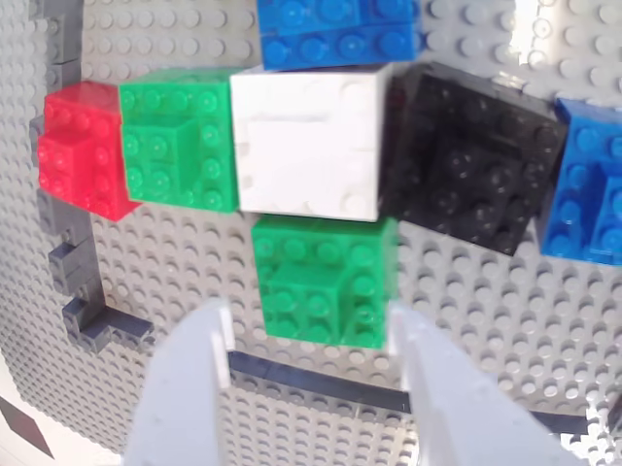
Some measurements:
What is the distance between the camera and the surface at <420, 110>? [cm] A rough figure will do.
About 10 centimetres.

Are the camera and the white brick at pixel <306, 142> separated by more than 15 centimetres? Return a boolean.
False

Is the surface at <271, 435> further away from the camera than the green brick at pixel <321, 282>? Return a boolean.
True

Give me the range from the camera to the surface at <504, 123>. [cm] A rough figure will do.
About 10 centimetres.

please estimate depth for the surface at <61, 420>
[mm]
About 259 millimetres.

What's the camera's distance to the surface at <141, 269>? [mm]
About 174 millimetres.

